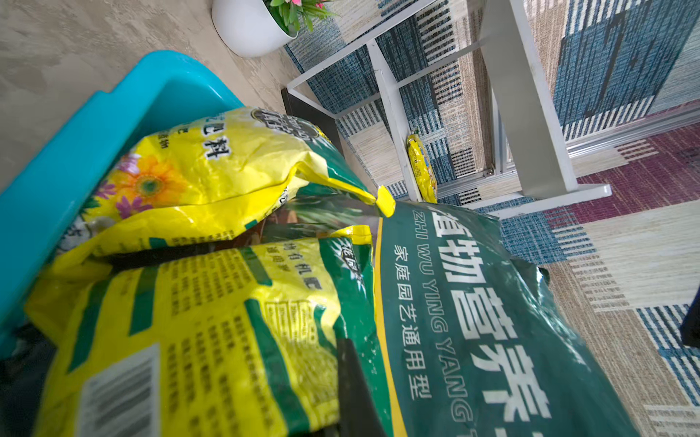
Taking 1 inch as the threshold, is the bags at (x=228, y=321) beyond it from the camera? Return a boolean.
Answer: True
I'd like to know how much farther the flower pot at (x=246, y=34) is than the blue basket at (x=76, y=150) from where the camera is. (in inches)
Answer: 9.3 inches
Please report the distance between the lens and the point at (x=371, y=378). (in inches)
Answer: 3.6 inches
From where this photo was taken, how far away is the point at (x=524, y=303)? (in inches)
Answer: 6.5 inches
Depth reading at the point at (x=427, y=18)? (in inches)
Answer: 19.3 inches
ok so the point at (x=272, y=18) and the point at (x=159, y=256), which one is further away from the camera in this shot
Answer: The point at (x=272, y=18)
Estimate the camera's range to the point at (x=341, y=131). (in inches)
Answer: 27.2 inches
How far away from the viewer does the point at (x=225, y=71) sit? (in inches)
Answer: 12.9 inches
